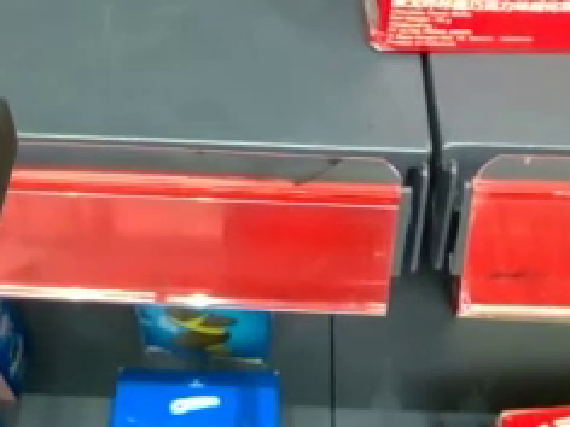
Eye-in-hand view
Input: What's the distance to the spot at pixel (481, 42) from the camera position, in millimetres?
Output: Around 218 mm.
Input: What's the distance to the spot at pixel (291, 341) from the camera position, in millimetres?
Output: Around 607 mm.
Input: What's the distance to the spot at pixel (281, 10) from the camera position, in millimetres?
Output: Around 235 mm.
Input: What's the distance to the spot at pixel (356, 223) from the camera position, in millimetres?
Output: Around 204 mm.
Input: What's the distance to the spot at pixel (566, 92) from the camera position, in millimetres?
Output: Around 214 mm.
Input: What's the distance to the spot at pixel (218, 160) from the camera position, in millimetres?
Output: Around 202 mm.
